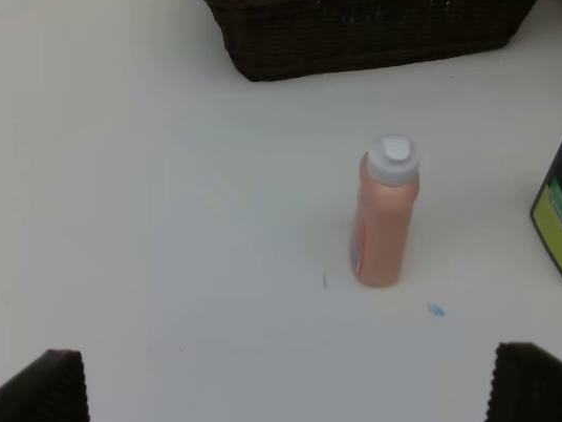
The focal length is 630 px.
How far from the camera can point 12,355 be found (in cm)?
39.8

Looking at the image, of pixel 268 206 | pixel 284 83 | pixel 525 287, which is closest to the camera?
pixel 525 287

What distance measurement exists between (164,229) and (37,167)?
119mm

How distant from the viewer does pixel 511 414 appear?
0.372ft

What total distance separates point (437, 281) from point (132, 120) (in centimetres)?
27.2

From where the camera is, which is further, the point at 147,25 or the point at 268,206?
the point at 147,25

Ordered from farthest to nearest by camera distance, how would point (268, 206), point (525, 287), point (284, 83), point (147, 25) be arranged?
point (147, 25) > point (284, 83) > point (268, 206) > point (525, 287)

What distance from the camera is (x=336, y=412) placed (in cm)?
37.6

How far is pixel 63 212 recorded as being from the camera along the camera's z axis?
464 millimetres

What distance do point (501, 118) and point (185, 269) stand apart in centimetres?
28.0

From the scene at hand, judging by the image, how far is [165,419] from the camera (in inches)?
14.71

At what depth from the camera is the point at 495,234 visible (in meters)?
0.450

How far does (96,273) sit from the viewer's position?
17.04 inches

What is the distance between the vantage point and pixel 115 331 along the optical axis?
0.408 metres

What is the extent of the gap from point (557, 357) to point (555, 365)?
1.050ft

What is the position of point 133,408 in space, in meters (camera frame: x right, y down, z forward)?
(-0.087, 0.117, 0.378)

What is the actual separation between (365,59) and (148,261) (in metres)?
0.251

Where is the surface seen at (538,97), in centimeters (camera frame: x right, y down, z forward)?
(21.1, -9.3, 53.0)

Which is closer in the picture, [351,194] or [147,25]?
[351,194]

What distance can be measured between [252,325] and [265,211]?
0.092 m

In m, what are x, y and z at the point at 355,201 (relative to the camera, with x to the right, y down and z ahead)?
(0.055, -0.007, 0.468)

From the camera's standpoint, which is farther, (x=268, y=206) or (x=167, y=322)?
(x=268, y=206)

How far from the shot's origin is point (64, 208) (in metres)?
0.466
